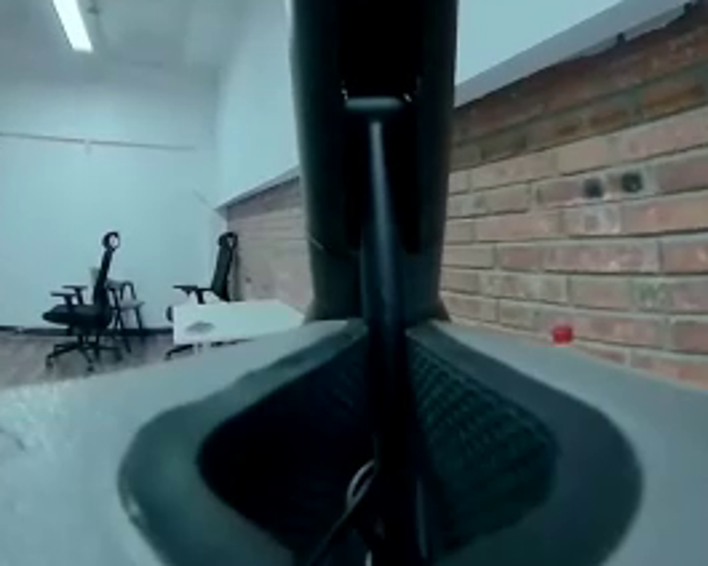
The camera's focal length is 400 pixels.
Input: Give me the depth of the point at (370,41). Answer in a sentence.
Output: From where the picture was taken, the point at (370,41) is about 8.7 cm away.
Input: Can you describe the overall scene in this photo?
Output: The photo shows an indoor room with pale walls, a brick wall on the right and a lit ceiling light. A dark upright structure fills the middle, rising from a dark, rounded part over a pale surface. Office chairs and a white table can be seen in the background on the left.
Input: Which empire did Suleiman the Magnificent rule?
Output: Suleiman the Magnificent ruled the Ottoman Empire.
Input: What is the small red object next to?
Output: It is next to the brick wall.
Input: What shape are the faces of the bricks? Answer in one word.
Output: Rectangular
